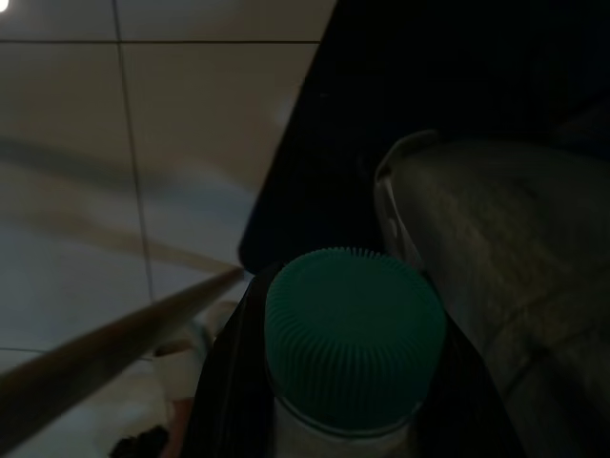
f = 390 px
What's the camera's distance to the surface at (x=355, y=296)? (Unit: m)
The depth is 0.068 m.

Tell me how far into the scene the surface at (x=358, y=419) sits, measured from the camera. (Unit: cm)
That's 6.0 cm.

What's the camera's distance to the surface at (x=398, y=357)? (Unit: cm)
Roughly 6.0 cm.

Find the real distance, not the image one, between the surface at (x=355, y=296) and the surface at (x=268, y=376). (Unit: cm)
Straight line: 2.0 cm.

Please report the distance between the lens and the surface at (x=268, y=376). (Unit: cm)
The camera is 6.6 cm from the surface at (x=268, y=376).

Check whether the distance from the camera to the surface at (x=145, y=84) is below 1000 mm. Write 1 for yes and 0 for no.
1

